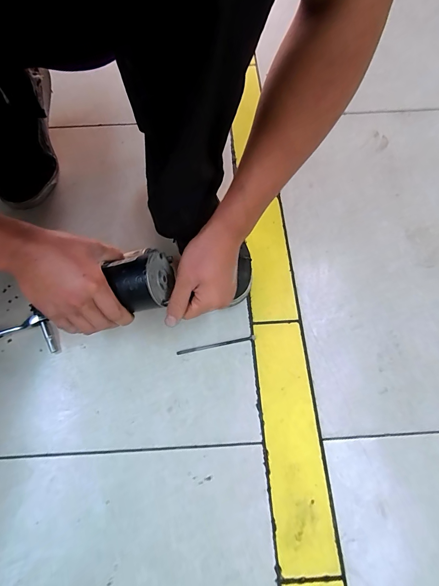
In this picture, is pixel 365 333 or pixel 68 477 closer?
pixel 68 477

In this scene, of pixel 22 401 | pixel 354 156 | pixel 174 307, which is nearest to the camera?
pixel 174 307

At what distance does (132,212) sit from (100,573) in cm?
50.9

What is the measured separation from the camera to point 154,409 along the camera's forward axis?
1.538ft

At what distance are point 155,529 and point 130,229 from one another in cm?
43.9

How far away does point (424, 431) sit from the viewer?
1.534ft

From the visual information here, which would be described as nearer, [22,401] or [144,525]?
[144,525]

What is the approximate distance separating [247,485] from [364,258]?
1.282ft

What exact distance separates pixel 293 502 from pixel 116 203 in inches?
21.28

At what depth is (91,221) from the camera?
0.570m

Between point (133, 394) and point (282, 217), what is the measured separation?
382 millimetres

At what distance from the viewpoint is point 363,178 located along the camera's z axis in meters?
0.590

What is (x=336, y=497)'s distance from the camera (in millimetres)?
438

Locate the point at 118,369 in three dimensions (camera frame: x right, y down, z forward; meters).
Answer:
(-0.151, 0.109, 0.481)

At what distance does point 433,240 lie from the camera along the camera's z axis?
0.559 meters

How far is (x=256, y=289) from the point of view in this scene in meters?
0.524

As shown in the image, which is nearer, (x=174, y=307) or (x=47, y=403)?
(x=174, y=307)

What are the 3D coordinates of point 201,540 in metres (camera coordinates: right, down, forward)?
(-0.022, 0.296, 0.423)

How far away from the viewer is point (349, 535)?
1.391 ft

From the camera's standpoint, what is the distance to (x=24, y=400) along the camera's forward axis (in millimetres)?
469

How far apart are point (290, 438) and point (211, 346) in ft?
0.533

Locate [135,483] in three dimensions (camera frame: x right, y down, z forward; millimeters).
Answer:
(-109, 242, 438)

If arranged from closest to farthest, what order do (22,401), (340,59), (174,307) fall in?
(340,59) → (174,307) → (22,401)
